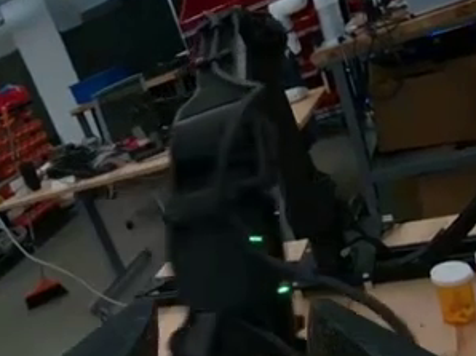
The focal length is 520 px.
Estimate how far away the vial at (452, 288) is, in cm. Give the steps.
Physical span ≈ 7.6 cm
Edges: (451, 262), (455, 324)
Apparent span = √((455 − 451)² + (324 − 262)²) = 62 px
Distance from the camera = focal length × physical span / apparent span = 520 × 7.6 / 62 = 63.7 cm
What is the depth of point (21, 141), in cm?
455.7
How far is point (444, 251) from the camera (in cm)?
71.7
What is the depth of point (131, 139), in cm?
295.6
